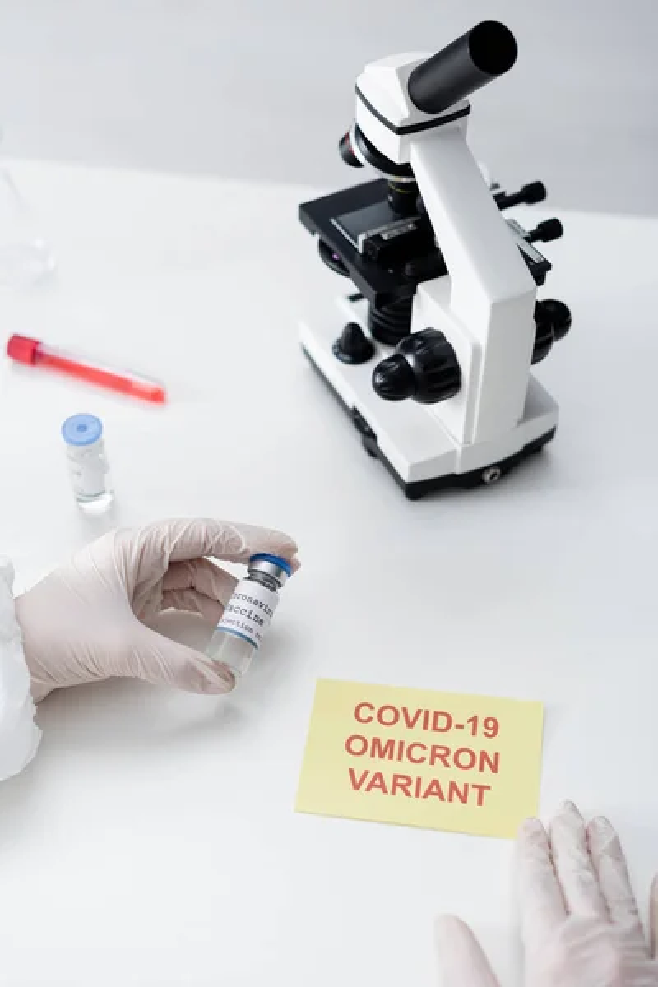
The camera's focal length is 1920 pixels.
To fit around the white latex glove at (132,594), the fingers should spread 91 mm.
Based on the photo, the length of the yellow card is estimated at 125 mm.
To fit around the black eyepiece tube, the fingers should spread 27 mm.
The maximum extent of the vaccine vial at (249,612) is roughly 64 mm.
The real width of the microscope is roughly 144 mm.
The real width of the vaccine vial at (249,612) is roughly 24 mm.
